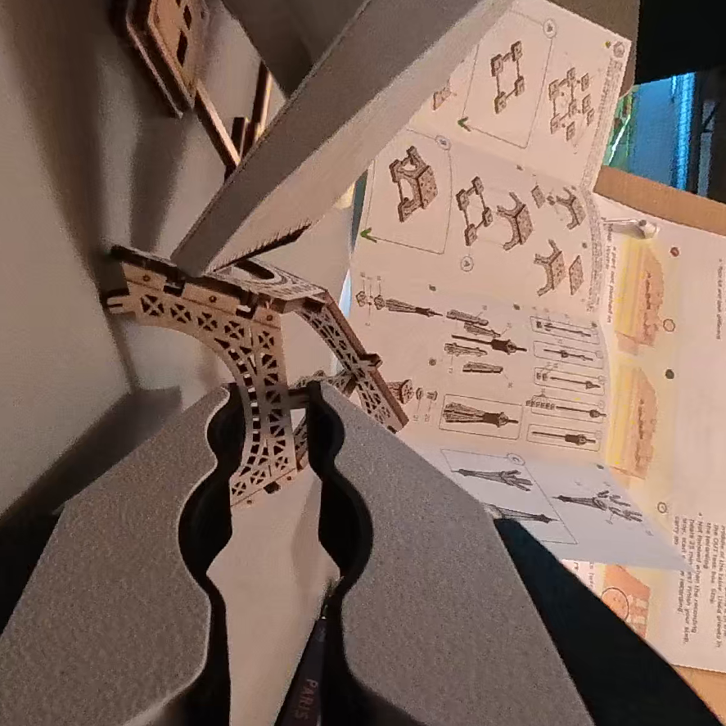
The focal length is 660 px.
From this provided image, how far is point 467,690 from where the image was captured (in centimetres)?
6.8

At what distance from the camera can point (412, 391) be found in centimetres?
35.5

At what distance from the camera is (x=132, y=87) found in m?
0.123

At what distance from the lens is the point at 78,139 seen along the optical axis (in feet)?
0.349

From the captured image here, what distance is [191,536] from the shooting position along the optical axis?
89 mm

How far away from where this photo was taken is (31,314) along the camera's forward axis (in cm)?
9.4

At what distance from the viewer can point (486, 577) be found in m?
0.084

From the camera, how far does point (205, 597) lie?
2.97 inches

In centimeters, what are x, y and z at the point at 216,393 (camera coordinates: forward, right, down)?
(12.1, -2.8, 0.7)

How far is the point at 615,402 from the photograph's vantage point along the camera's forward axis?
0.434 meters
